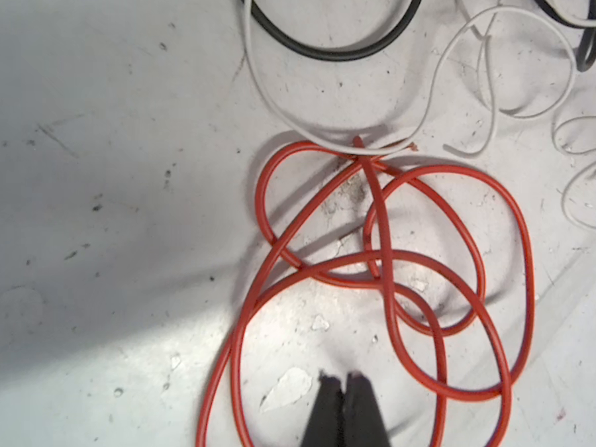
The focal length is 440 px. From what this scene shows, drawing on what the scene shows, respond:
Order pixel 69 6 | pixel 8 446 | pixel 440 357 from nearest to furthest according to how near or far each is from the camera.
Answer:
pixel 69 6
pixel 8 446
pixel 440 357

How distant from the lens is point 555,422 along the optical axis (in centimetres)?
20.0

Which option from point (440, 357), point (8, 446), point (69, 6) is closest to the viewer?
point (69, 6)

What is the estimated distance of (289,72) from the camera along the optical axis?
14.1 cm

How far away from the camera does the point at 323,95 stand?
0.475 feet

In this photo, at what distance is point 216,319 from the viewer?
0.15 metres

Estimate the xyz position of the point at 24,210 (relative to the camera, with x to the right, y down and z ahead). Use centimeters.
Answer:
(-7.3, -0.5, 13.2)

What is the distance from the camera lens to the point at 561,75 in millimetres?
167

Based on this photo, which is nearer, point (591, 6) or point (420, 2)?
point (420, 2)

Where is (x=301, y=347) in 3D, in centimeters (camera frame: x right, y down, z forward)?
(0.2, 3.8, 16.2)

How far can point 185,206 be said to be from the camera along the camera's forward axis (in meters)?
0.14

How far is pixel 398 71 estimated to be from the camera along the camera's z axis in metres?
0.15

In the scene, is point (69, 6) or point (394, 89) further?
point (394, 89)

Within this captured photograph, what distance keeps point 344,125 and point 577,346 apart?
144mm

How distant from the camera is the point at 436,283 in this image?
17.1 cm

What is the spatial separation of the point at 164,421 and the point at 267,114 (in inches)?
3.72

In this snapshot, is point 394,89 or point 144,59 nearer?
point 144,59

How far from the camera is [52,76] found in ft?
0.41

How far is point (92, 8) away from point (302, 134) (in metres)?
0.07

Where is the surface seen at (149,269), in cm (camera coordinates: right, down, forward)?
(-4.3, 1.2, 14.4)

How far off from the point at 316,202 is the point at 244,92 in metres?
0.04

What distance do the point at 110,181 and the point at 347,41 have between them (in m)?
0.08

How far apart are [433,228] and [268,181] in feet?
0.22
